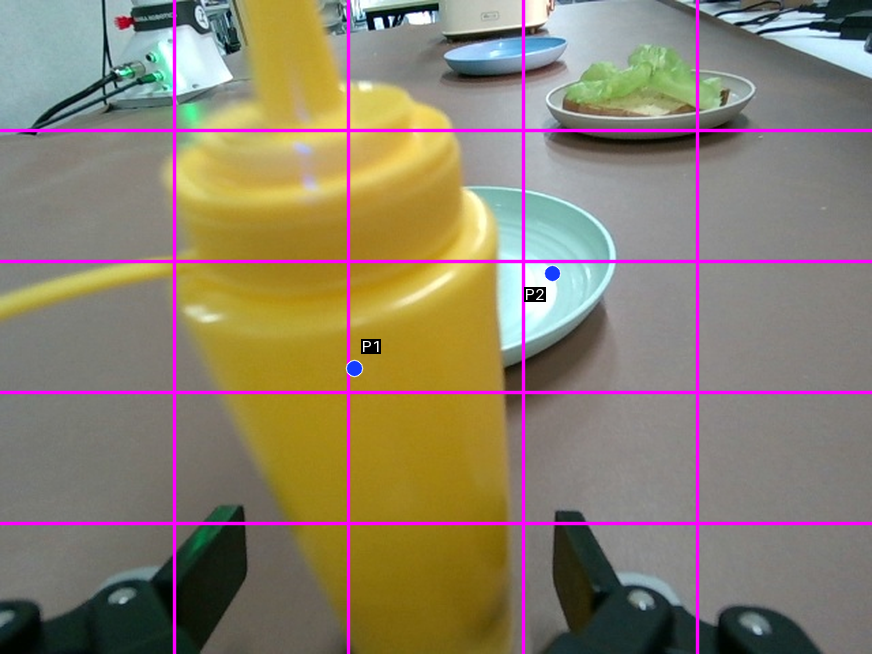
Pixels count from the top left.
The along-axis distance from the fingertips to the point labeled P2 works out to 14.9 centimetres.
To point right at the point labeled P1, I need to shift 0.0 centimetres left and 6.6 centimetres up.
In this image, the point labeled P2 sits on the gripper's right.
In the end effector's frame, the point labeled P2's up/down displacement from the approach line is 7.5 centimetres up.
